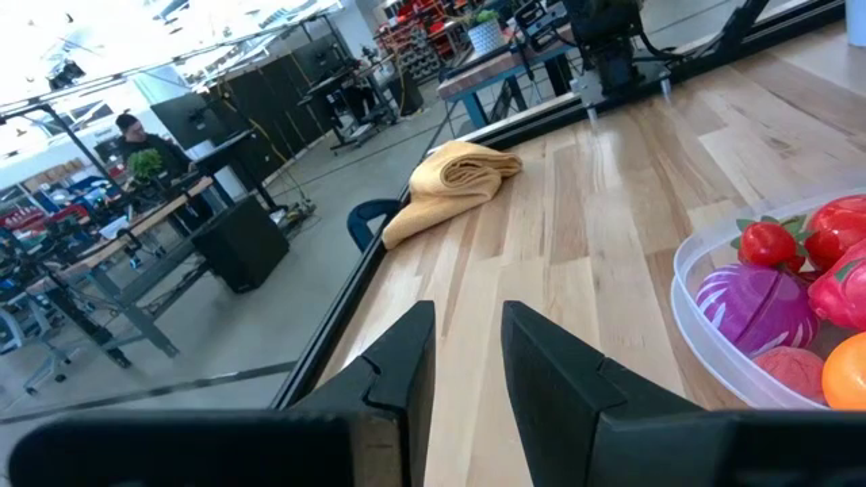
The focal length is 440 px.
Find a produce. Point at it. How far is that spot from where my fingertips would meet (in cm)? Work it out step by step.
Where the fingertips would meet: at (477, 323), depth ≈ 11.0 cm
Produce: at (765, 305), depth ≈ 21.2 cm
Forward = object depth - fingertip depth = 21.2 - 11.0 = 10.2 cm
Right of the fingertips ≈ 15.1 cm
Down from the fingertips ≈ 0.9 cm
Distance = √(forward² + right² + down²) = √(10.2² + 15.1² + 0.9²) = 18.2 cm
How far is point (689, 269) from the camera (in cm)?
26.2
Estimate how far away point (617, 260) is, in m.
0.369
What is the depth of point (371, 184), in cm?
432.5
